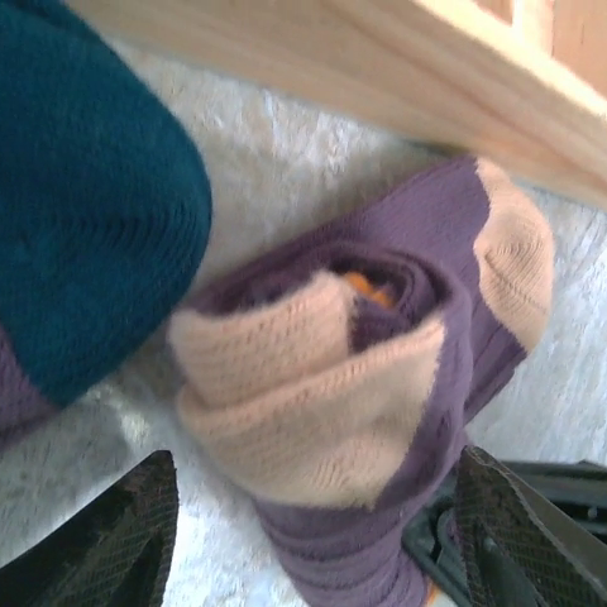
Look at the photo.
Operator: Relative to the gripper, how far over to the left or right is the purple-and-tan knit sock at pixel (x=330, y=398) in millimetres? Just the number. Use signs: + is right.
Robot: +2
Operator: In the gripper's own coordinates, how far up or down is the purple-and-tan knit sock at pixel (x=330, y=398) from its approach axis in millimetres? Just the number. Count up as positive.
Robot: +17
Operator: What's the camera's distance to the purple-and-tan knit sock at pixel (x=330, y=398) in millimetres? Just the number.
Robot: 90
